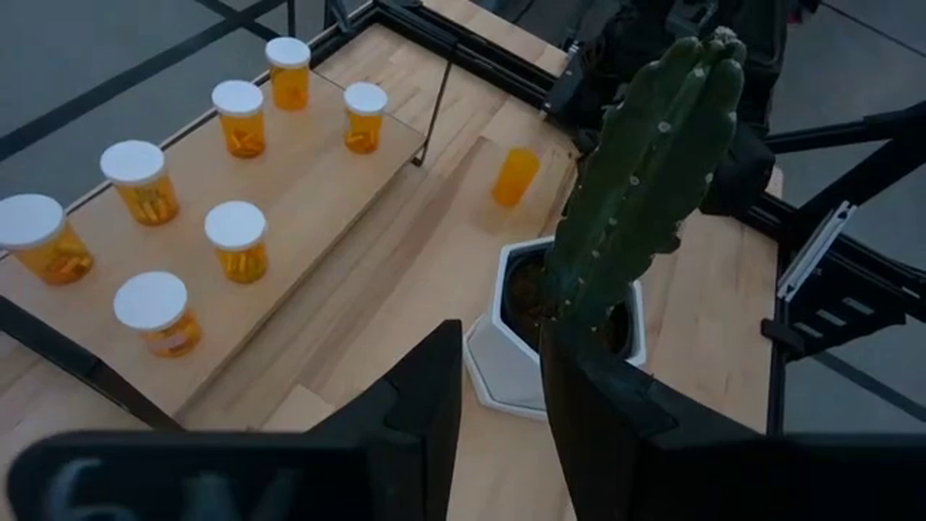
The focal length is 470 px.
Query: how far left right up down to get on the cactus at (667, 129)
Use cm.
Result: 8.9 to the right; 4.0 up
Query: What's the straight-line gap from fingertip to the white cap at (31, 210) in cm?
Result: 40.2
Query: The cactus: how far in front of the fingers, along the direction the hand points in cm?
Result: 14.3
